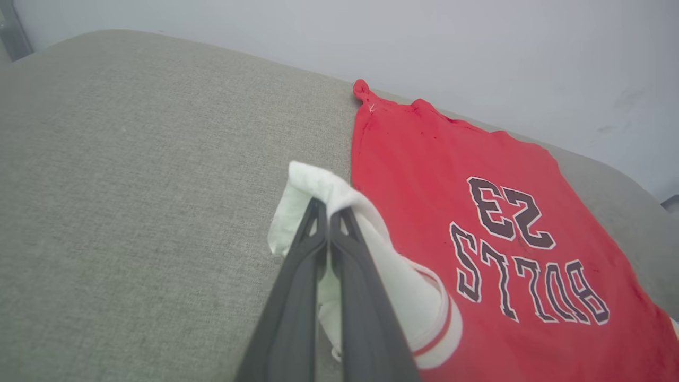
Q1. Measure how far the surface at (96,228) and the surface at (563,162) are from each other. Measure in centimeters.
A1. 61.8 centimeters

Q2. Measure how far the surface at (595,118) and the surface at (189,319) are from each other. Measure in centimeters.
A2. 93.9 centimeters

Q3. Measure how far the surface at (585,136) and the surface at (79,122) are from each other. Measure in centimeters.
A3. 102.3 centimeters

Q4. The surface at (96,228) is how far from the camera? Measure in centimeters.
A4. 16.4 centimeters

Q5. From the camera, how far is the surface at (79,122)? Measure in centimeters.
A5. 21.8 centimeters

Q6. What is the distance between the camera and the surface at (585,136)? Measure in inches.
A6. 26.8 inches

